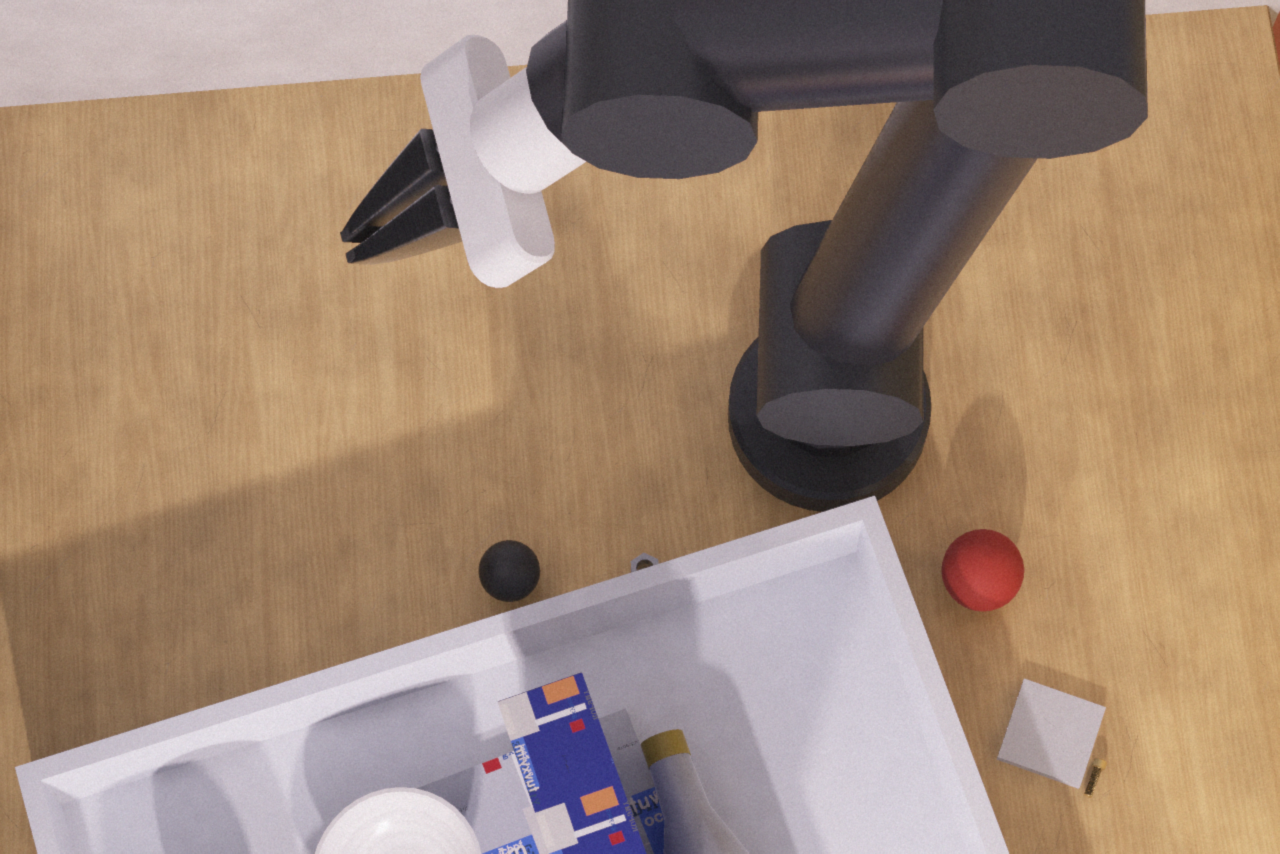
dist the surface at 570,519 to the surface at 489,628 (metres) = 0.14
depth to the ball at 509,571 (metres) = 2.03
the tile at 1051,733 range from camera (metres) = 2.02
the bolt at 1094,776 camera depth (metres) = 2.01
viewer distance to the surface at 1271,754 (metres) = 2.02
the surface at 489,628 depth (from camera) (metres) = 1.98
the surface at 201,78 camera range (metres) = 2.18
